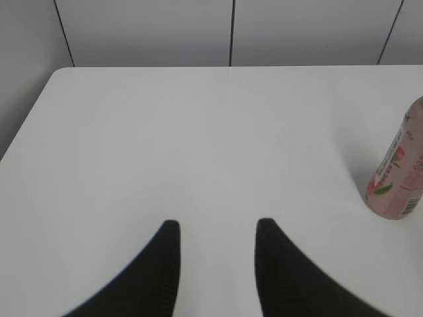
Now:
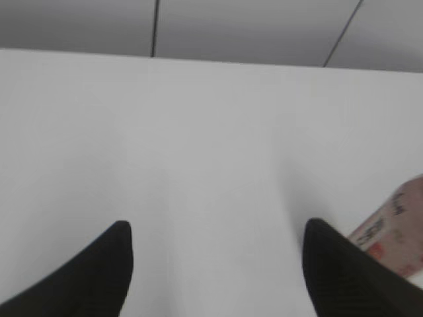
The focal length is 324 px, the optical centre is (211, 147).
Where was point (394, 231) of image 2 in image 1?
[405, 134]
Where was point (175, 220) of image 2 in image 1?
[258, 158]
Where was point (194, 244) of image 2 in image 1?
[272, 171]
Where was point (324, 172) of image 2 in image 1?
[376, 135]
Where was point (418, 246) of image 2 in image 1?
[420, 140]
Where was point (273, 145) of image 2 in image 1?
[334, 117]
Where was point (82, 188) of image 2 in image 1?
[198, 138]
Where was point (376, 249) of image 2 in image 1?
[396, 153]
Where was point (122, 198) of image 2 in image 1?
[223, 144]
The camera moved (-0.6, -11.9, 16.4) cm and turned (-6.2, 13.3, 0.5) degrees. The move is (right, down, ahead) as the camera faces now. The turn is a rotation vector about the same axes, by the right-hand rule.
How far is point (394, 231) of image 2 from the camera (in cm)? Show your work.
Match in image 1: (405, 134)
Lens distortion: small
Without the rotation = (405, 134) rotated by (6.2, -13.3, -0.5) degrees = (315, 100)
Parallax in y = 100 - 231 = -131 px
Pixels from centre = 100 - 147 = -47 px
Depth = (focal length × move down - pixels from centre × move ahead) / parallax = (324 × (-11.9) - (-47) × 16.4) / (-131) = (-3855.6 - (-770.8)) / (-131) = -3084.8 / (-131) = 23.5 cm
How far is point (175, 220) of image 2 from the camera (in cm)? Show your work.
Match in image 1: (258, 158)
Lens distortion: small
Without the rotation = (258, 158) rotated by (6.2, -13.3, -0.5) degrees = (182, 123)
Parallax in y = 123 - 220 = -97 px
Pixels from centre = 123 - 147 = -24 px
Depth = (focal length × move down - pixels from centre × move ahead) / parallax = (324 × (-11.9) - (-24) × 16.4) / (-97) = (-3855.6 - (-393.6)) / (-97) = -3462 / (-97) = 35.7 cm
